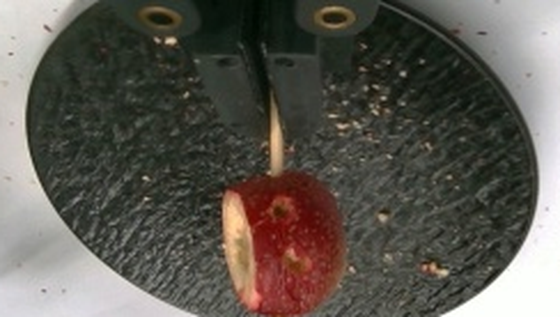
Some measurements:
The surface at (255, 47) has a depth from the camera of 3 in.
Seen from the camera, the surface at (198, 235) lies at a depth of 10 in.
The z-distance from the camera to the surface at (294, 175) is 4 in.
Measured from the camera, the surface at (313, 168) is 8 in away.
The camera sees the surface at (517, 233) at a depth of 8 in.
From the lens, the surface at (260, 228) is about 4 in away.
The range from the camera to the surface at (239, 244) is 4 in.
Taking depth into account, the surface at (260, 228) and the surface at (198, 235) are 7 in apart.
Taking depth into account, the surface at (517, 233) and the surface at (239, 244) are 6 in apart.
